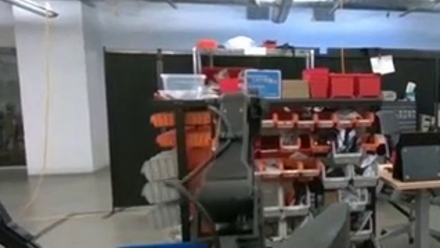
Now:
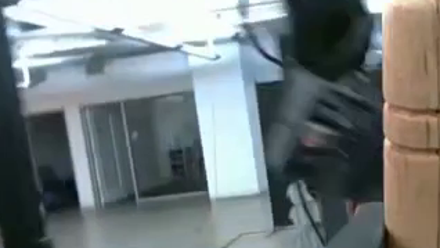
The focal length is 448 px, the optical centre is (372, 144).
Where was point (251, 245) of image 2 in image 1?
[85, 226]
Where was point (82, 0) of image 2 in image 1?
out of view
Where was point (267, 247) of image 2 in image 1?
[105, 227]
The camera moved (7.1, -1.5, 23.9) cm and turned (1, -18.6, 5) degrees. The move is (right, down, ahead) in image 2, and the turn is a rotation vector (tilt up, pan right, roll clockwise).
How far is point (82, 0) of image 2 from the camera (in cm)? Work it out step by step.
Match in image 1: out of view, so can't triangulate
Depth by eye ≈ 434.8 cm
